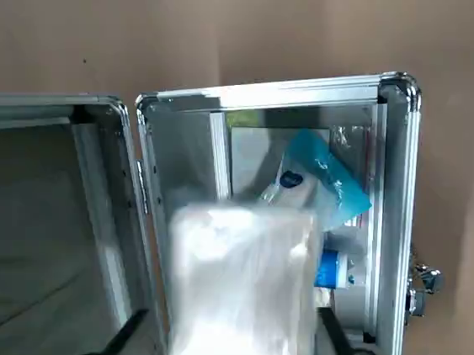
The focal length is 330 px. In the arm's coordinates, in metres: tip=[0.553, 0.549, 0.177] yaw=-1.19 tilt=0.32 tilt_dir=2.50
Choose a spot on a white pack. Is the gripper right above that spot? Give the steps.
White pack: at (242, 292)
Where the gripper would land: (246, 298)
Gap right in the image ≈ -0.002 m
Gap up in the image ≈ 0.003 m
Image right, in the arm's axes = (cos(yaw), sin(yaw)) = (cos(-1.19), sin(-1.19)) = (0.372, -0.928)
Image up, in the arm's axes = (-sin(yaw), cos(yaw)) = (0.928, 0.372)
Move = gap right · image right + gap up · image up = -0.002 · (0.372, -0.928) + 0.003 · (0.928, 0.372) = (0.002, 0.003) m
Goal = tip + move = (0.553, 0.549) + (0.002, 0.003) = (0.555, 0.552) m
Distance to move = √(0.002² + 0.003²) = 0.004 m
Lined up (within 0.02 m)? 0.004 < 0.02, so yes
